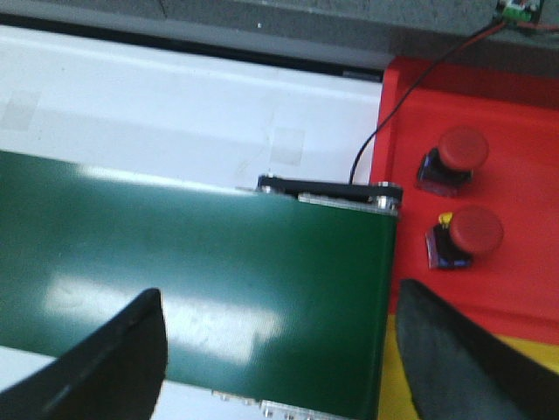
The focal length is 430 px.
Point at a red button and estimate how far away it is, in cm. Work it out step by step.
Location: (463, 146)
Edges: (438, 149), (488, 149)
Apparent span = 488 − 438 = 50 px
Physical span ≈ 3.6 cm
Distance from the camera = focal length × physical span ÷ apparent span = 430 × 3.6 ÷ 50 = 31.0 cm
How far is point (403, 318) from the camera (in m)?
0.109
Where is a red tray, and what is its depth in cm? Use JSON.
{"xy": [507, 292], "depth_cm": 35.7}
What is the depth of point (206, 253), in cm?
31.1
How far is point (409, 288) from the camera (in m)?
0.107
